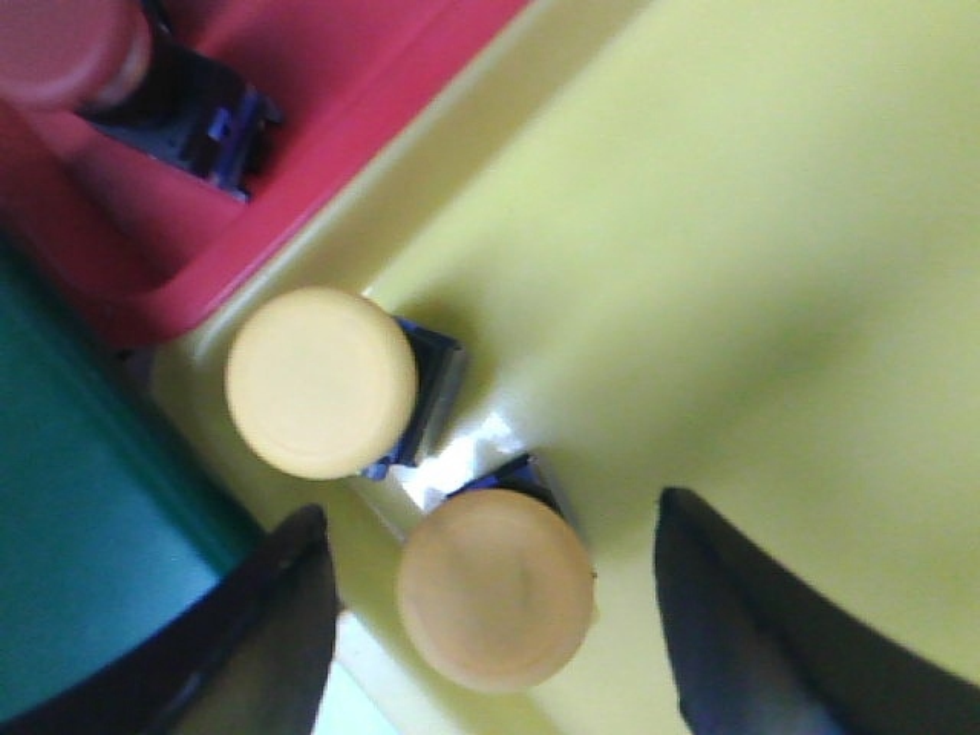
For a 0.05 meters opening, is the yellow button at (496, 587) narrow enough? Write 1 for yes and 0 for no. 1
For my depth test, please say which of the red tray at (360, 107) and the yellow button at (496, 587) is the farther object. The red tray
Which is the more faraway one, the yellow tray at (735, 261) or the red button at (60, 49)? The yellow tray
